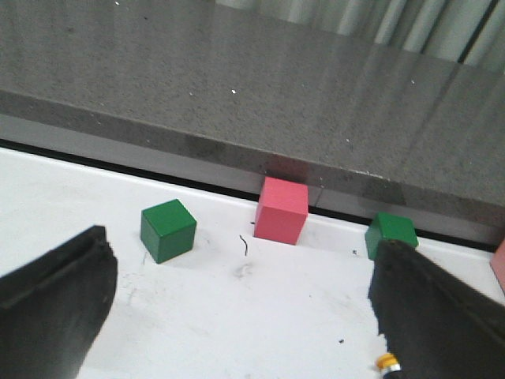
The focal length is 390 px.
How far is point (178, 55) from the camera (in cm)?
70.6
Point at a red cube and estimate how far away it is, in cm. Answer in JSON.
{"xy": [282, 207], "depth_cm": 48.7}
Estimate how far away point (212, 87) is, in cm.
63.3
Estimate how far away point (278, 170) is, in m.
0.53
